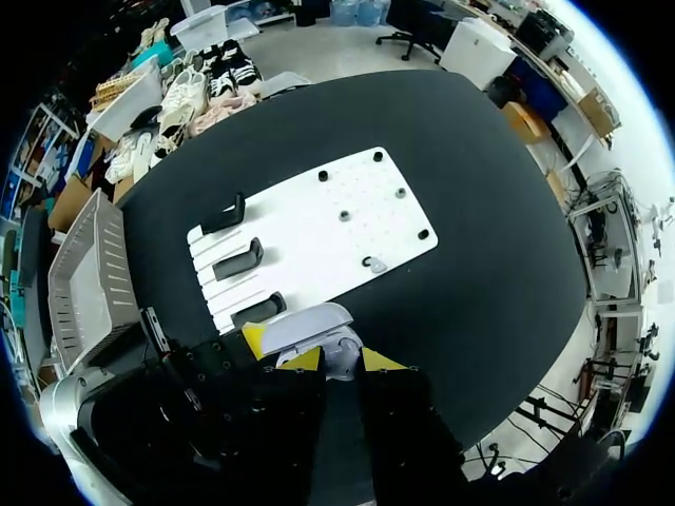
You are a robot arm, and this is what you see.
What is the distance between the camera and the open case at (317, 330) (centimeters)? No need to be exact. 10 centimeters
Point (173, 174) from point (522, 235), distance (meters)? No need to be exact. 0.60 meters
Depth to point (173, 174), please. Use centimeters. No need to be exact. 27 centimeters
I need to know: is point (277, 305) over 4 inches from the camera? yes
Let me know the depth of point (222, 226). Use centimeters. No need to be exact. 24 centimeters
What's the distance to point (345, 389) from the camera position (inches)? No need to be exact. 10 inches
